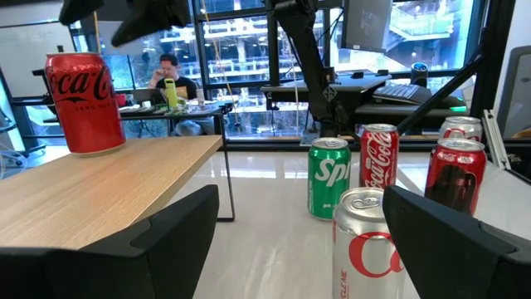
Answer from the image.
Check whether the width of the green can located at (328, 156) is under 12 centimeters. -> Yes.
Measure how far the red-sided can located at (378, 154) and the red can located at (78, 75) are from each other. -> Approx. 44.2 centimeters.
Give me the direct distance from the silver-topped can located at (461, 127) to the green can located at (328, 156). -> Approx. 28.3 centimeters.
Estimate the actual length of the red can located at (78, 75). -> Approx. 11.4 centimeters.
